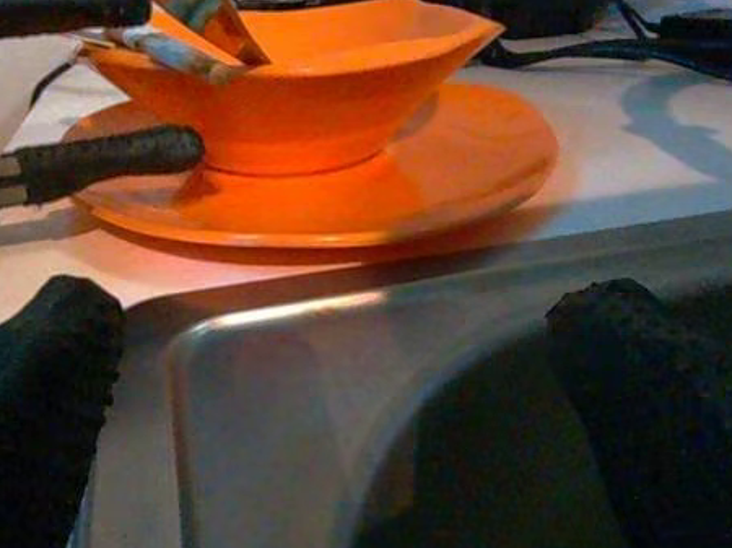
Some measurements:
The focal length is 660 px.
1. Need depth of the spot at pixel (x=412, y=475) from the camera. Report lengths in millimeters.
Approximately 147 mm.
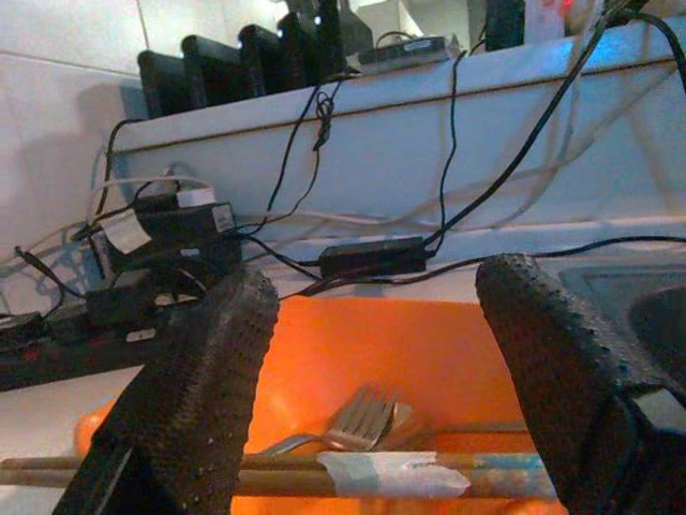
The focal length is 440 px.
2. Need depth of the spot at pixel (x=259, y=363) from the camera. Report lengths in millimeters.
Approximately 96 mm.
